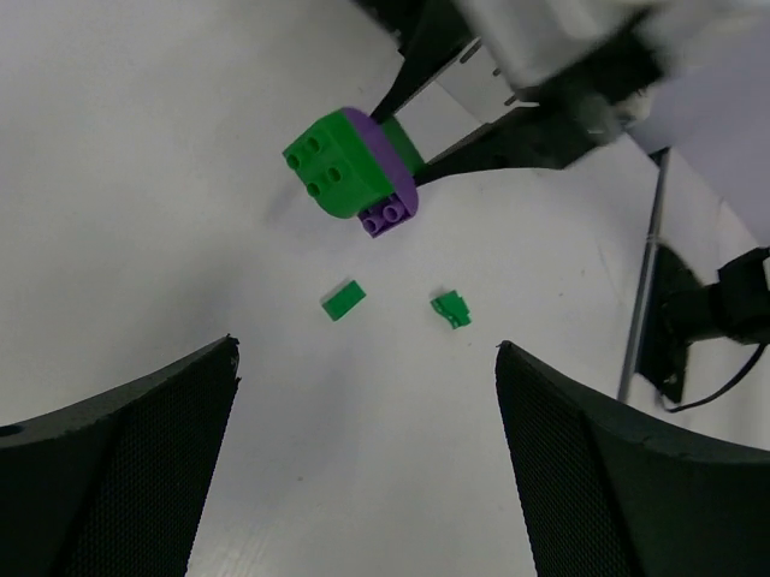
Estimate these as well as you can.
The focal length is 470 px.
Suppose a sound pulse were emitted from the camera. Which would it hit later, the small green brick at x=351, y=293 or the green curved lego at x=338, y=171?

the small green brick

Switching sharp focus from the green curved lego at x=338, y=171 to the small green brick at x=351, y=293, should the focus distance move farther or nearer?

farther

